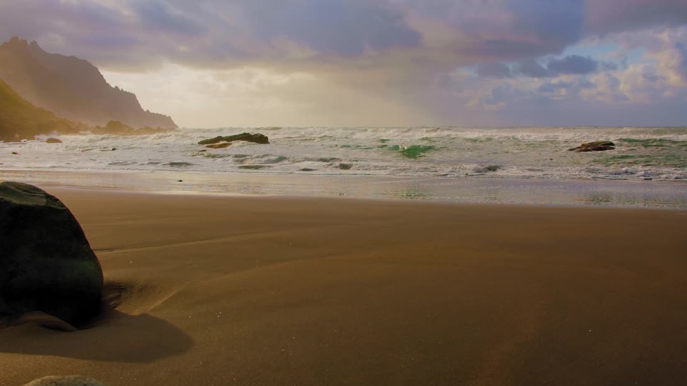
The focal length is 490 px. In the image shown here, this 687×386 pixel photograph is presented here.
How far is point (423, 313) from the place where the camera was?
2046 mm

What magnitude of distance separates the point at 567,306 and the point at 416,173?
9161mm

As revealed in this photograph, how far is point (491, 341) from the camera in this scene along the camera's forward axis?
179 centimetres

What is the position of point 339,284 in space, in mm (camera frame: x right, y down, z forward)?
(-23, 460, 2441)

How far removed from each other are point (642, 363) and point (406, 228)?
98.5 inches

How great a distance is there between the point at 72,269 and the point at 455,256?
210 centimetres

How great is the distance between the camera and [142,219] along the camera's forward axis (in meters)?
4.47

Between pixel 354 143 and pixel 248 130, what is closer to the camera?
pixel 354 143

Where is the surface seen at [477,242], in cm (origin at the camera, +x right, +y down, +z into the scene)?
(95, 35, 350)

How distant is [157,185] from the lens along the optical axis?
323 inches

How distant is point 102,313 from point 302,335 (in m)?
0.98

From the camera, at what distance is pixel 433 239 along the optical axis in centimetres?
361

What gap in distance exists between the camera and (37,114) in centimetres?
7289

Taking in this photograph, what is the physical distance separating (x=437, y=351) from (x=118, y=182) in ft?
26.8

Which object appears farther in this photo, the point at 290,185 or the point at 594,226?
the point at 290,185

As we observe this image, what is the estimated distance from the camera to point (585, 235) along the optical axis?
12.5 ft

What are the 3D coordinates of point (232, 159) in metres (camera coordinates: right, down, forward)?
(-3.46, -1.05, 15.13)

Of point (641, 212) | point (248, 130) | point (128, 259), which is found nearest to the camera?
point (128, 259)

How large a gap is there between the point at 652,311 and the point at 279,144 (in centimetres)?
1874

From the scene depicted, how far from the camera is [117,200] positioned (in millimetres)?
5798

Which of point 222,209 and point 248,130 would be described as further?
point 248,130

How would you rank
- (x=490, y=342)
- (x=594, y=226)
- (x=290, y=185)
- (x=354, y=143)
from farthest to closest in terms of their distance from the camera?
(x=354, y=143)
(x=290, y=185)
(x=594, y=226)
(x=490, y=342)

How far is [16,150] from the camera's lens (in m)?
21.1
